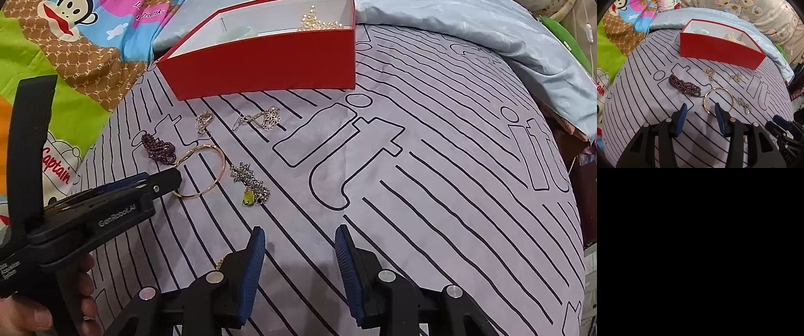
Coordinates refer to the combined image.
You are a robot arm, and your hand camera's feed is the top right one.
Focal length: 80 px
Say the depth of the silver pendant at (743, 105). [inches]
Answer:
5.6 in
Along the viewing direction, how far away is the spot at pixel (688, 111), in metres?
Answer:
0.123 m
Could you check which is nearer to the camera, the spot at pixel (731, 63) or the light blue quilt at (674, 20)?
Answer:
the spot at pixel (731, 63)
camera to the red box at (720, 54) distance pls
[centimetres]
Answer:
17.5 cm
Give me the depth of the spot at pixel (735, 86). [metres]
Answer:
0.163 m
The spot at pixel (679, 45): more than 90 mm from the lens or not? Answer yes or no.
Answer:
yes
